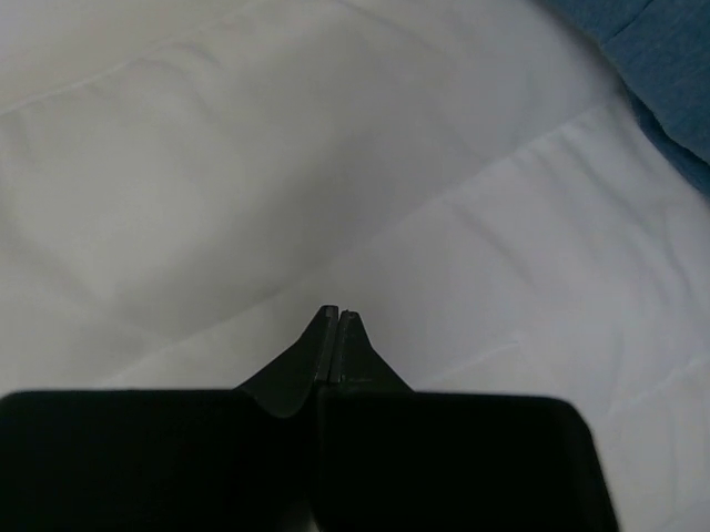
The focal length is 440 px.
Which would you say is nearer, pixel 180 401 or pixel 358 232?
pixel 180 401

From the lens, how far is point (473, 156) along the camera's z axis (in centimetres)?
17.5

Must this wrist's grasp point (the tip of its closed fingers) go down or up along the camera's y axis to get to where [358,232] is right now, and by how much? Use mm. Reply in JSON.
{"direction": "up", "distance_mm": 32}

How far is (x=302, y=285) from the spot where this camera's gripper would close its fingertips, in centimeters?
3.0

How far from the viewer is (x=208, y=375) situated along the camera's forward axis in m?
0.173

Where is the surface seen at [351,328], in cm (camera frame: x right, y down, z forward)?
(-0.1, 1.6, 12.0)

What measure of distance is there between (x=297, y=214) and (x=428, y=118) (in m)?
0.064

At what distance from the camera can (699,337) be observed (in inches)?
7.95

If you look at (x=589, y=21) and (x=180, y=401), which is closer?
(x=180, y=401)

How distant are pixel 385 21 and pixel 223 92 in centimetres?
7.1

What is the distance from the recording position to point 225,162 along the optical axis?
0.167m

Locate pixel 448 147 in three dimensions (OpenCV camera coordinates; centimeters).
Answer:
(3.7, -4.9, 17.4)

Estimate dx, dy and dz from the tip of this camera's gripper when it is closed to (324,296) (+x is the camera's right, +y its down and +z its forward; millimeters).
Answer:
(-6, -6, 26)

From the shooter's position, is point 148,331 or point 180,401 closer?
point 180,401

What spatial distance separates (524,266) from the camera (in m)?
0.185

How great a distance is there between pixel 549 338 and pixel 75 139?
0.215 m

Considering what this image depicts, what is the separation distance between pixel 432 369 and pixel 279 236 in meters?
0.084

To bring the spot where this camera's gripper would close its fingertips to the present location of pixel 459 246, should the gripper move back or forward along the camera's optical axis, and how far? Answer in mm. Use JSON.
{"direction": "forward", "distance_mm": 30}

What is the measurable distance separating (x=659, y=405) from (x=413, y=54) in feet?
0.640

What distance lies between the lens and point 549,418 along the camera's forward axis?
32 mm

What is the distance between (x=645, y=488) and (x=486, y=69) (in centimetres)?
21.2

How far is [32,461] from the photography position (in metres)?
0.030

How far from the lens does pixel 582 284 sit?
0.191 meters

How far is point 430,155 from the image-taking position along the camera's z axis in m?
0.173

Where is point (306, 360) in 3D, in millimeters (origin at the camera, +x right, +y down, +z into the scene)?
(-11, 20, 96)
